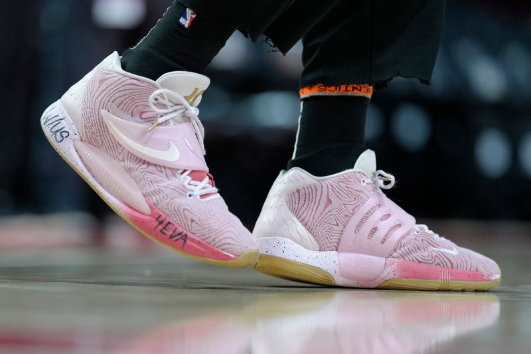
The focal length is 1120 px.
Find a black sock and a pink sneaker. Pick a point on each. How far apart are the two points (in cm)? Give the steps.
Black sock: pixel (330, 133), depth ~ 144.5 cm
Pink sneaker: pixel (358, 236), depth ~ 140.1 cm
Difference in the image plane ~ 13.4 cm
Depth difference = 144.5 - 140.1 = 4.4 cm
Distance = sqrt(difference in the image plane**2 + depth difference**2) = sqrt(13.4**2 + 4.4**2) = 14.1 cm
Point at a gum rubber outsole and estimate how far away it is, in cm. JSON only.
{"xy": [389, 284], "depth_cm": 140.6}
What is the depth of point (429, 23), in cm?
143.4
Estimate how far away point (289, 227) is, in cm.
139.2
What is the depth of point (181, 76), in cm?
129.4
